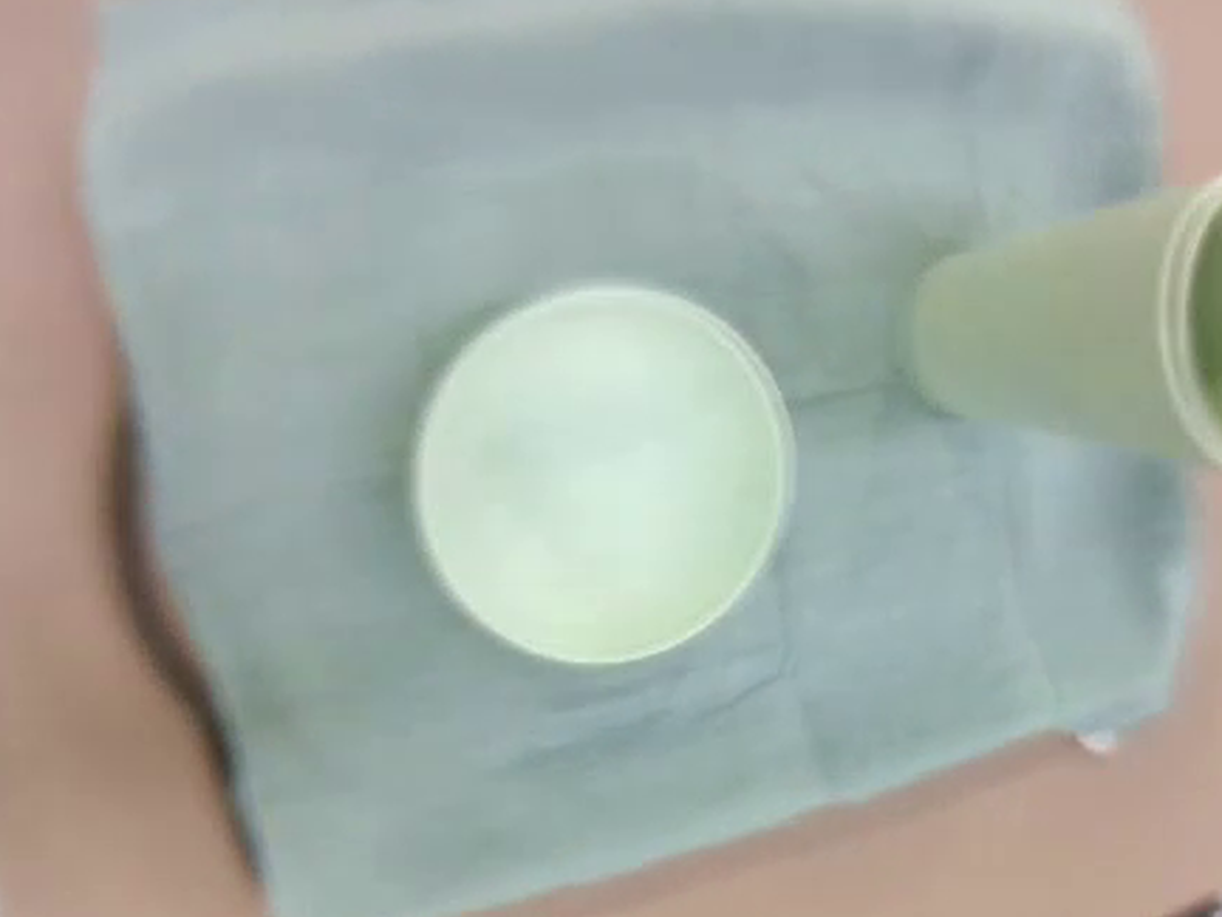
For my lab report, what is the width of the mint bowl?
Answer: 12.8 cm
